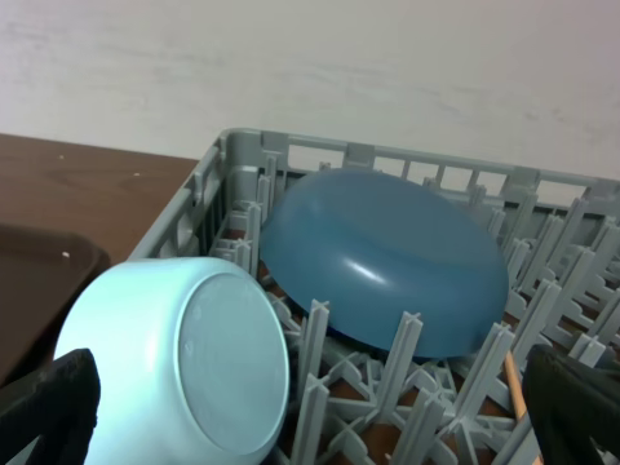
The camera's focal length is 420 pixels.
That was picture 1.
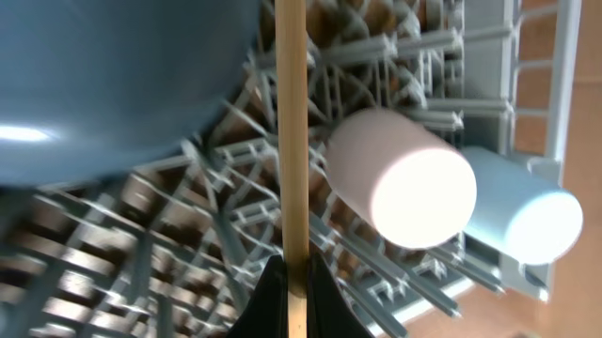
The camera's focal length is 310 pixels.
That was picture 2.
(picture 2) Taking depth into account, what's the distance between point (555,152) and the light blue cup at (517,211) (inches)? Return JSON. {"result_in": 3.3}
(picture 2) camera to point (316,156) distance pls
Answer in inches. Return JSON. {"result_in": 9.8}
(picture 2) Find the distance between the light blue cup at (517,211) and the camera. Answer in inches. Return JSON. {"result_in": 8.1}
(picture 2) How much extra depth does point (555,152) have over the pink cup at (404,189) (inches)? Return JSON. {"result_in": 3.7}
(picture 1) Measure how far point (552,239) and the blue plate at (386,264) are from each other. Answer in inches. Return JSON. {"result_in": 11.5}
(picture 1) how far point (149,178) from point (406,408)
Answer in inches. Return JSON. {"result_in": 16.7}
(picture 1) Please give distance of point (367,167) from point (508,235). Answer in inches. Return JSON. {"result_in": 7.1}
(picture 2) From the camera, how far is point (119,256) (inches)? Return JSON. {"result_in": 8.7}
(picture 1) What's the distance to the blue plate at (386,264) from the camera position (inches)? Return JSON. {"result_in": 10.4}
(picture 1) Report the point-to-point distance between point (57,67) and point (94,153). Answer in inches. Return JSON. {"result_in": 4.7}
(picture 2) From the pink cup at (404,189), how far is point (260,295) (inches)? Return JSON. {"result_in": 4.2}
